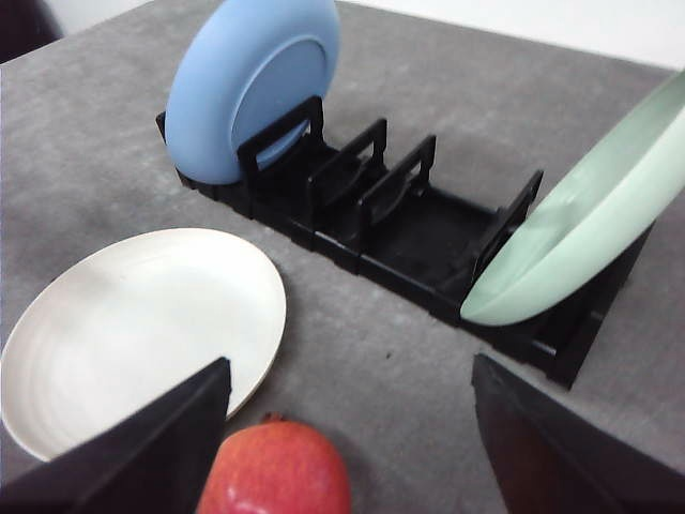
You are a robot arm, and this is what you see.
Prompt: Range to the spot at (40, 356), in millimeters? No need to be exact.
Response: 362 mm

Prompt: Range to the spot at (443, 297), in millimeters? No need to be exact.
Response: 352 mm

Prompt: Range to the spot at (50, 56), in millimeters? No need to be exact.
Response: 754 mm

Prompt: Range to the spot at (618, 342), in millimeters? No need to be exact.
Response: 343 mm

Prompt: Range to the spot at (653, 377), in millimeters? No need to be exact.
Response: 323 mm

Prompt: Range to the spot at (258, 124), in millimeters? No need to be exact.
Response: 410 mm

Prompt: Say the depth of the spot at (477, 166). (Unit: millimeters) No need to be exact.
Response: 491 mm

